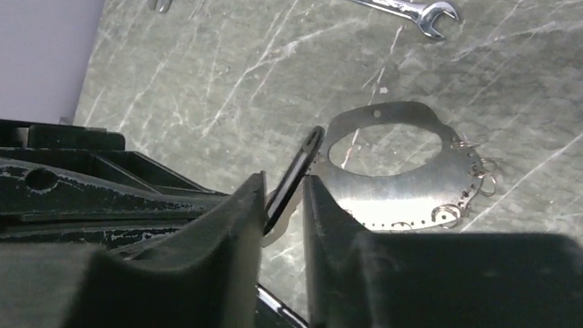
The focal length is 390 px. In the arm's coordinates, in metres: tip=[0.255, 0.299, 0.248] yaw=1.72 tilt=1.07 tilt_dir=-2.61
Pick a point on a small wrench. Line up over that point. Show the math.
Small wrench: at (422, 13)
Spot straight below the gripper: (443, 171)
Error right in the image ≈ -0.011 m
Error up in the image ≈ 0.142 m
Image right, in the arm's axes = (cos(yaw), sin(yaw)) = (cos(1.72), sin(1.72)) = (-0.149, 0.989)
Image up, in the arm's axes = (-sin(yaw), cos(yaw)) = (-0.989, -0.149)
Move = error right · image right + error up · image up = -0.011 · (-0.149, 0.989) + 0.142 · (-0.989, -0.149) = (-0.139, -0.032) m
Target = tip + move = (0.255, 0.299) + (-0.139, -0.032) = (0.116, 0.267) m
Length of the move = √((-0.139)² + (-0.032)²) = 0.143 m
Lined up to begin with (within 0.02 m)? 0.143 ≥ 0.02, so no
